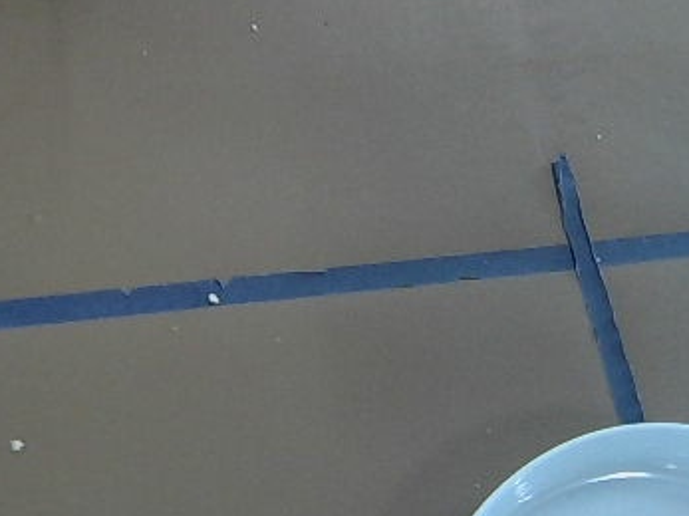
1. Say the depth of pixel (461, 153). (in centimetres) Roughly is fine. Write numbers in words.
thirty-five centimetres
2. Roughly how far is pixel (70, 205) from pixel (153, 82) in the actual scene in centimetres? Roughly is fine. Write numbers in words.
six centimetres
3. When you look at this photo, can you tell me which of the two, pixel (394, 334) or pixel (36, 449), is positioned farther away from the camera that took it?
pixel (394, 334)
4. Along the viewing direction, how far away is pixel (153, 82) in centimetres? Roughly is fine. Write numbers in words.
thirty-three centimetres
